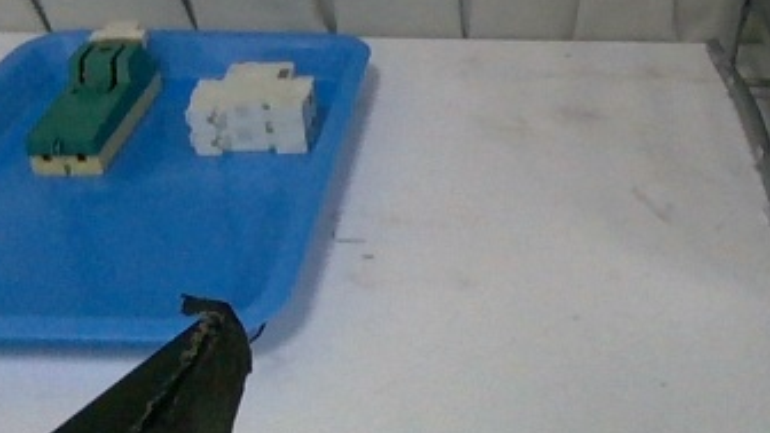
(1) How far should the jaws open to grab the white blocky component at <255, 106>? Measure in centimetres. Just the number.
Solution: 8.1
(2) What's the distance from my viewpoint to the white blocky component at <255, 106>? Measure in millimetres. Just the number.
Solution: 603
